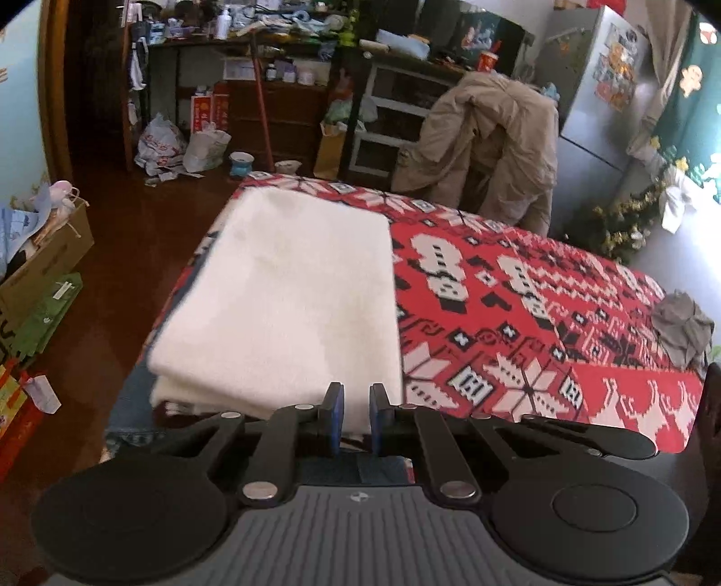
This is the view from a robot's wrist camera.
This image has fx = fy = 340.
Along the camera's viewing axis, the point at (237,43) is 113.9cm out.
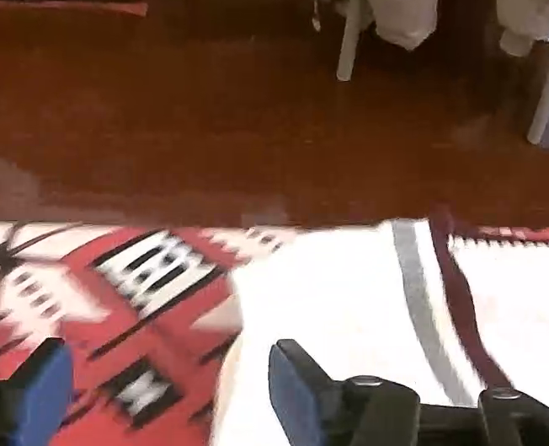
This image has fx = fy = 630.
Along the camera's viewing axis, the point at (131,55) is 116.4cm out.
